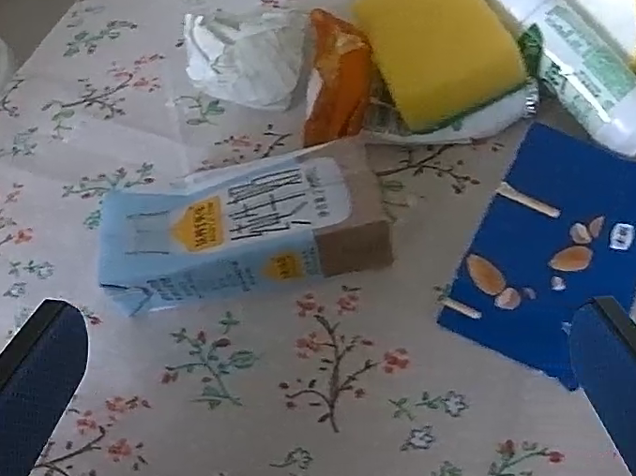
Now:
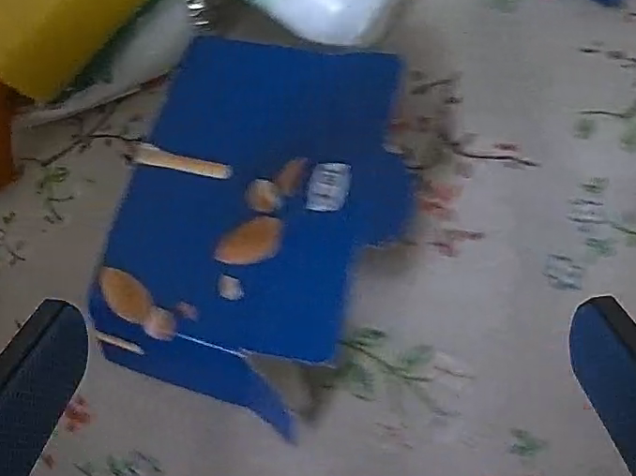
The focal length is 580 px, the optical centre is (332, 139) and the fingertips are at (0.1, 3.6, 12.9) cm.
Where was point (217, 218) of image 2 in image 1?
[551, 240]
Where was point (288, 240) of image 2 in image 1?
[596, 263]
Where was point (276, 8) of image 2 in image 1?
[588, 117]
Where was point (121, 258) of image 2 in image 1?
[483, 250]
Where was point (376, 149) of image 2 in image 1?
out of view
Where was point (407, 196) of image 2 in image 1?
out of view
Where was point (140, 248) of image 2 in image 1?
[497, 247]
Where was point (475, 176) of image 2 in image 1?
out of view
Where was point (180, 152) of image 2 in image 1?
[526, 193]
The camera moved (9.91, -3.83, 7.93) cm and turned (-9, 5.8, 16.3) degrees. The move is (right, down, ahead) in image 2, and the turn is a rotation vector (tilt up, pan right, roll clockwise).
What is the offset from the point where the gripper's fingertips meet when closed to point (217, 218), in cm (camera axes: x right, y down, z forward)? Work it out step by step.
Match in image 1: (551, 240)
Lens distortion: too large to triangulate
Depth by eye ≈ 14.9 cm
Right of the camera = (x − centre x) × depth ÷ focal length = (217 − 332) × 14.9 ÷ 580 = -3.0 cm
Down from the camera = (y − centre y) × depth ÷ focal length = (218 − 139) × 14.9 ÷ 580 = 2.0 cm
From the fingertips = (right, down, depth) − fingertips = (-3.0, 2.0, 14.9) − (0.1, 3.6, 12.9) = (-3.1, -1.6, 2.0) cm
Between the fingers? no
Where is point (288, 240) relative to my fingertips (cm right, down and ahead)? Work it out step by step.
Match in image 1: (596, 263)
Lens distortion: too large to triangulate
Depth by eye ≈ 14.3 cm
Right of the camera = (x − centre x) × depth ÷ focal length = (288 − 332) × 14.3 ÷ 580 = -1.1 cm
Down from the camera = (y − centre y) × depth ÷ focal length = (240 − 139) × 14.3 ÷ 580 = 2.5 cm
From the fingertips = (right, down, depth) − fingertips = (-1.1, 2.5, 14.3) − (0.1, 3.6, 12.9) = (-1.2, -1.1, 1.4) cm
Between the fingers? no
